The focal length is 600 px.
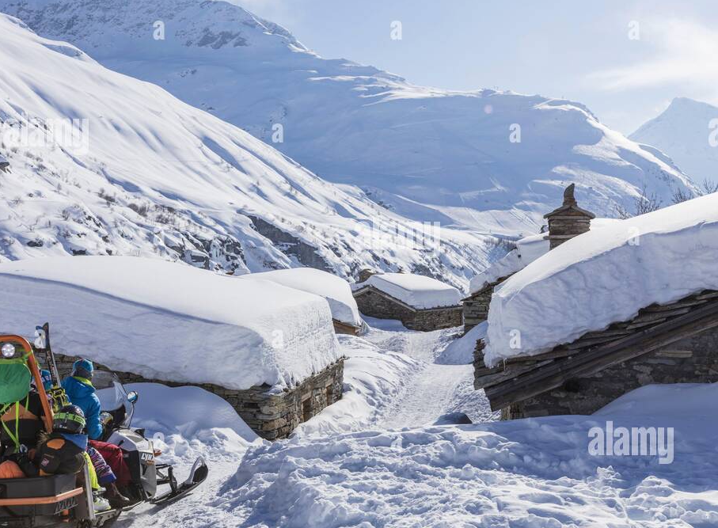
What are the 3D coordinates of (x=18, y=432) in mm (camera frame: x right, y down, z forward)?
(-3035, 1512, 5579)

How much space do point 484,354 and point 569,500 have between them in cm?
496

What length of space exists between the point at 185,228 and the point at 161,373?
32.3 metres

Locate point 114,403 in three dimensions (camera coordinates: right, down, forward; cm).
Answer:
(-396, 227, 1005)

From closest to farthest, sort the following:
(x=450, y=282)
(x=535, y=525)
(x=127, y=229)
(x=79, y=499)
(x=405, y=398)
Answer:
1. (x=535, y=525)
2. (x=79, y=499)
3. (x=405, y=398)
4. (x=127, y=229)
5. (x=450, y=282)

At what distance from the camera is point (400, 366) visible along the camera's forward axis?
2246 centimetres

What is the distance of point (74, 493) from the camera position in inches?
223

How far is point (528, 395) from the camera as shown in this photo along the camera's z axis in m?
8.69

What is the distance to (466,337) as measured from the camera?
25.5 metres

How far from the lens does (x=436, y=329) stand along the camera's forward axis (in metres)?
38.0

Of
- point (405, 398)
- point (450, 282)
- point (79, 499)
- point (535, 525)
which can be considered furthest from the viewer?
point (450, 282)

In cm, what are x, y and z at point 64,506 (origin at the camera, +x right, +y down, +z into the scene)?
(-266, 220, 561)

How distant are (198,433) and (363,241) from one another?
57.2 m

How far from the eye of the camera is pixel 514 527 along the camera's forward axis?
5002 millimetres

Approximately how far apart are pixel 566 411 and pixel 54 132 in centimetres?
5583

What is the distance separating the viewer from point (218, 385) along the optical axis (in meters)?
11.2

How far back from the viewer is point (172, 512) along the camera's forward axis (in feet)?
23.8

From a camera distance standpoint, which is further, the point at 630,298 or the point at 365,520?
the point at 630,298

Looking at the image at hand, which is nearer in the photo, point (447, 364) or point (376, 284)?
point (447, 364)

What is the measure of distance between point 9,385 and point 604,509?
5377 mm

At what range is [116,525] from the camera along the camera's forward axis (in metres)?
6.88

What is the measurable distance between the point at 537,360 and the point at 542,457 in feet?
7.70

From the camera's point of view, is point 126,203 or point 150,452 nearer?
point 150,452
